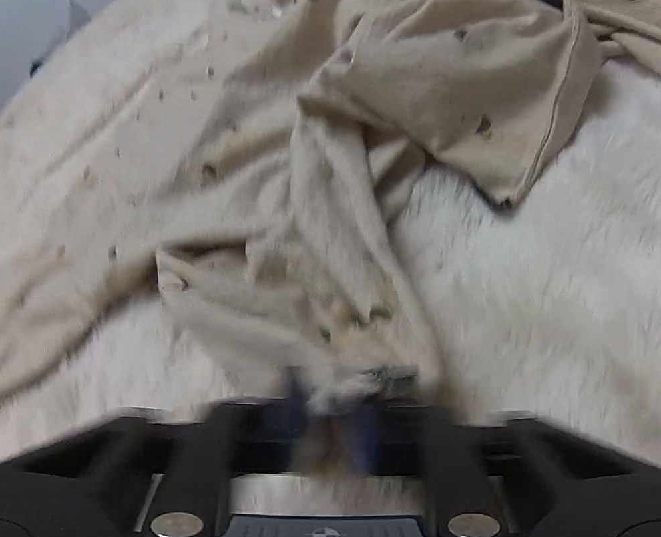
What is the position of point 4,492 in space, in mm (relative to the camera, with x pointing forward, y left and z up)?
(60, 50, -35)

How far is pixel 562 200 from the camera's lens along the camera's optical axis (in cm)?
15.7

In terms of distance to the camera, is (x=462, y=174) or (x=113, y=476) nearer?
(x=113, y=476)

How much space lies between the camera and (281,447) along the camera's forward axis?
94 mm

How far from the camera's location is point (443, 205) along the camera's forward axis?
0.18 metres

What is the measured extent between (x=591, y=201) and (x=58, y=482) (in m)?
0.17

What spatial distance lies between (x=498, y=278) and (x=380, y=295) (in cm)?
3.9

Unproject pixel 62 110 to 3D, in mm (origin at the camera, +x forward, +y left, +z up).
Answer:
(642, 396, 234)

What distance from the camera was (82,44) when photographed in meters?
1.02

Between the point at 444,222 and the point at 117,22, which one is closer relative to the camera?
the point at 444,222

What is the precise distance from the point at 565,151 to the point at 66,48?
1.27m

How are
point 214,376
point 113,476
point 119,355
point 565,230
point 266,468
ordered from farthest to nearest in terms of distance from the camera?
point 119,355, point 214,376, point 565,230, point 266,468, point 113,476

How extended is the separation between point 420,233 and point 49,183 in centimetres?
42.4

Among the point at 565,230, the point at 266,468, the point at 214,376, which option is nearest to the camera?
the point at 266,468

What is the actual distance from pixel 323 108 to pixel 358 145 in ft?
0.07

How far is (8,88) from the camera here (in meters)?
1.90

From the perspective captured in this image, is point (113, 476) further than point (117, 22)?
No

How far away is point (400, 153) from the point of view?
0.633 ft

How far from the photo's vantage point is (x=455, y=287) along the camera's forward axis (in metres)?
0.16

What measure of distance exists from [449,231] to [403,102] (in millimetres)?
54

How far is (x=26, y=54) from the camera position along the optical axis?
1859 mm

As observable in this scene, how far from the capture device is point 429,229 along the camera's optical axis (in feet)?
0.59

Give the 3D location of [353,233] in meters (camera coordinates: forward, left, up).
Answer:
(0.166, -0.008, 0.011)
